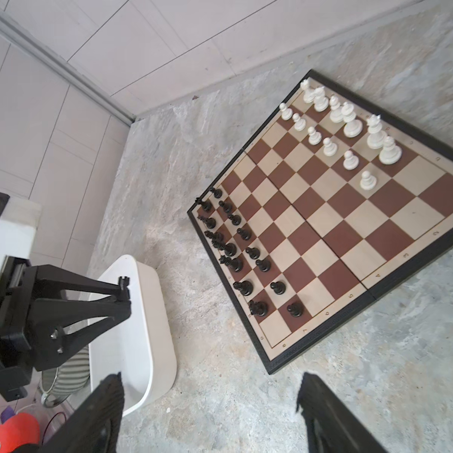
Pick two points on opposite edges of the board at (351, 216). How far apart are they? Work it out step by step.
True size ≈ 29.6 cm
Opposite edges: (275, 109), (399, 284)
Apparent size = √((399 - 275)² + (284 - 109)²) = 214 px
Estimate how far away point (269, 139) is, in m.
0.402
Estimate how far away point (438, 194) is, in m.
0.253
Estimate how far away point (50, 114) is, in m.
0.668
